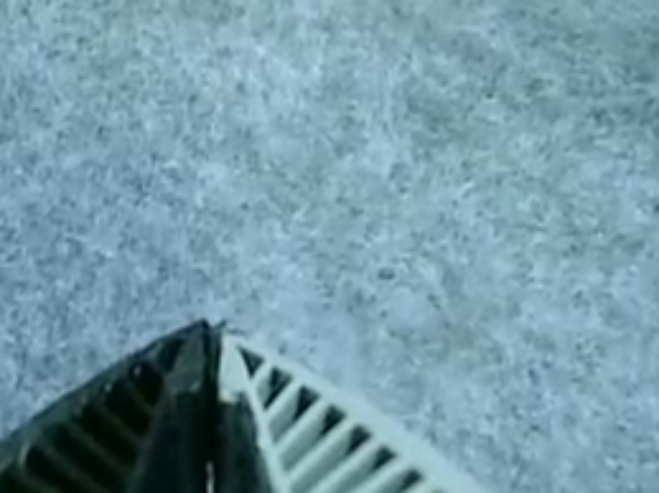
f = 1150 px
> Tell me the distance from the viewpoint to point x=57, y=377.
Approx. 6.7 inches
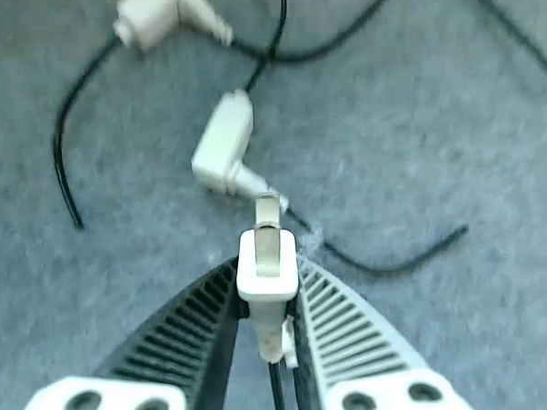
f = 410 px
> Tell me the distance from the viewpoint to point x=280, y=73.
Approx. 10.7 inches
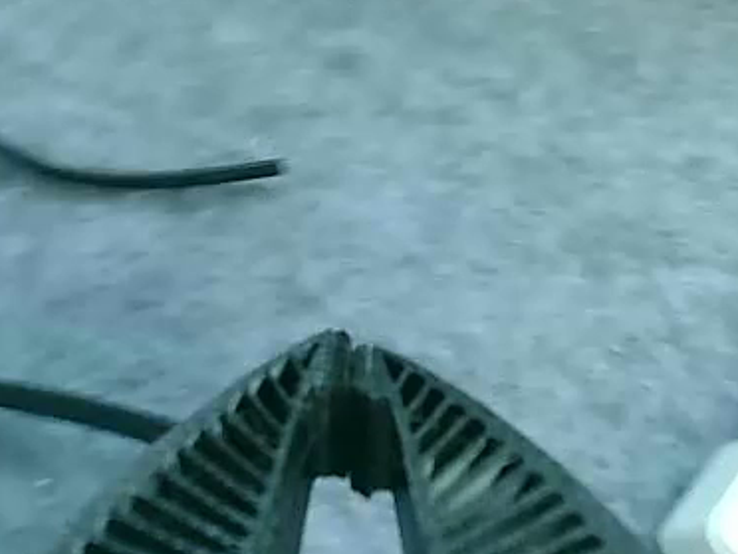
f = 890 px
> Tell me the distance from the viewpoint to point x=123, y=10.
Approx. 8.9 inches
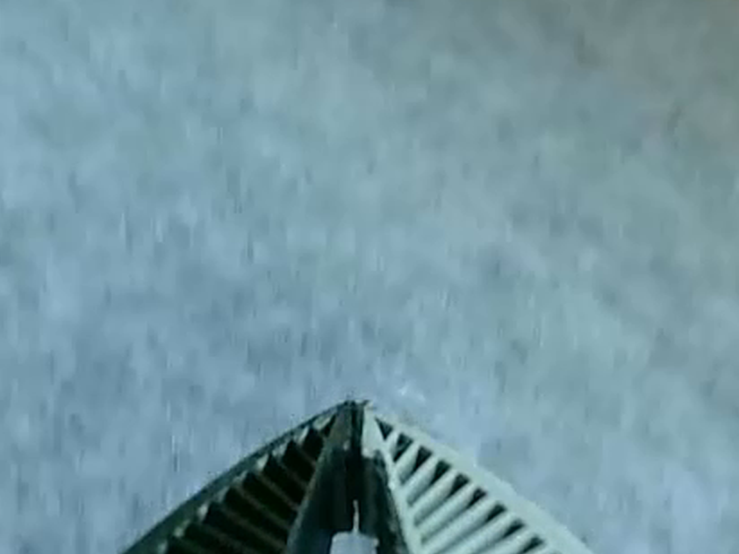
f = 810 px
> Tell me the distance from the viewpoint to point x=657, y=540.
Approx. 7.0 inches
